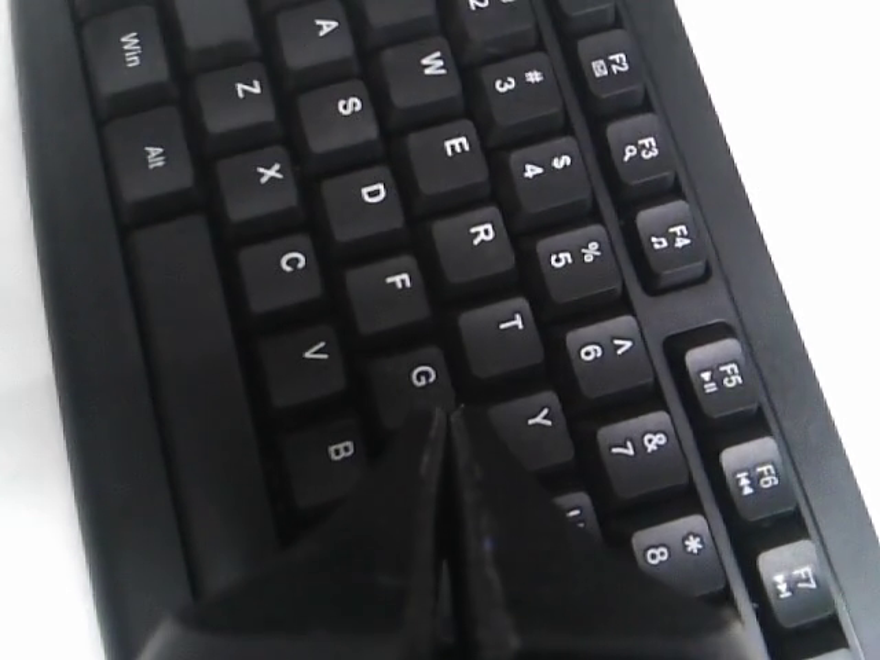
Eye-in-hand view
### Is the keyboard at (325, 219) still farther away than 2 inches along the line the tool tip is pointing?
no

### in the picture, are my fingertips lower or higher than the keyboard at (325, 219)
lower

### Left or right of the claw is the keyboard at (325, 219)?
left

